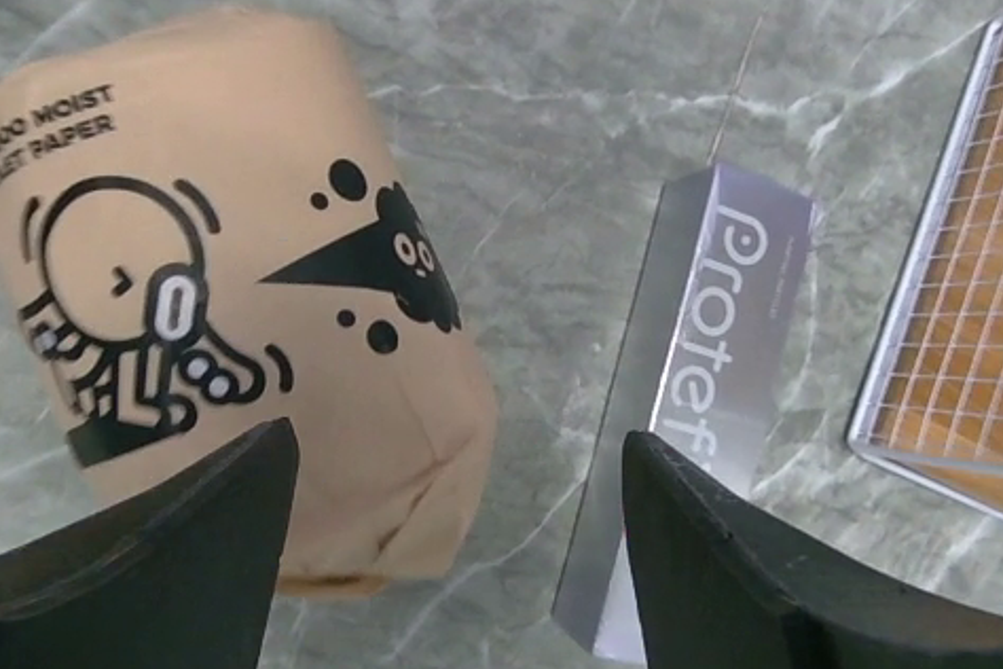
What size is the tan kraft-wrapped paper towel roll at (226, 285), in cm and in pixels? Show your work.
Physical size ≈ 13.0 cm
Edge pixels: (128, 39), (349, 591)
Size in pixels = √((349 - 128)² + (591 - 39)²) = 595 px
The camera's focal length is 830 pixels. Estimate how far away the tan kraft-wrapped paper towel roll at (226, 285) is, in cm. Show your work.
Depth = focal length × physical size / size in pixels = 830 × 13.0 / 595 = 18.1 cm
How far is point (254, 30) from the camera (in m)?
0.18
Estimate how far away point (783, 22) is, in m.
0.33
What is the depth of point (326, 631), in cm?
28.1
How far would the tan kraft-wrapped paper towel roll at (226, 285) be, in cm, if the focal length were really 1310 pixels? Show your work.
Depth = focal length × physical size / size in pixels = 1310 × 13.0 / 595 = 28.6 cm
